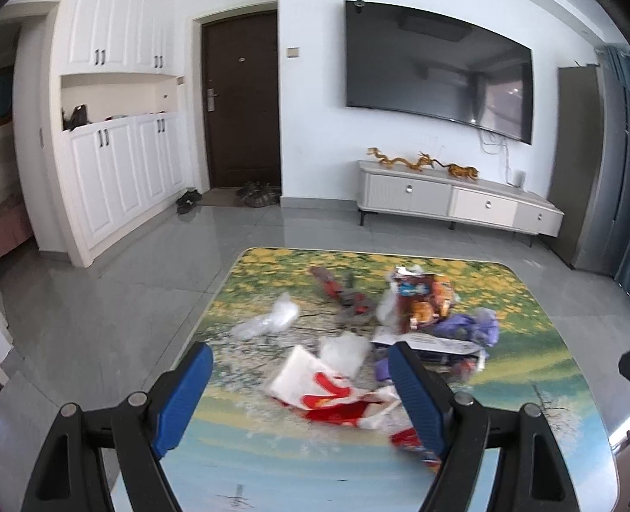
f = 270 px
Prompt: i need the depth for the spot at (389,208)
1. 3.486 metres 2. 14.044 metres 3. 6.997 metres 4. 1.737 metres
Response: 4.

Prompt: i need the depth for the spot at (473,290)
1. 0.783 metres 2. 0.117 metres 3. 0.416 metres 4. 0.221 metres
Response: 3.

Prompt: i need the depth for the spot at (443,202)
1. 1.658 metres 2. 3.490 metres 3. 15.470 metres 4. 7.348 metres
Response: 1.

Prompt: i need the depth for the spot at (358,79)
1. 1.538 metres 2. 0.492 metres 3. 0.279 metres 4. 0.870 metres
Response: 1.

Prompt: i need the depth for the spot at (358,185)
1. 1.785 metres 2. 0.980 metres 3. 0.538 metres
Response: 1.

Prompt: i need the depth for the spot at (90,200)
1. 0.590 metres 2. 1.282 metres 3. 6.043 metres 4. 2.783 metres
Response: 2.

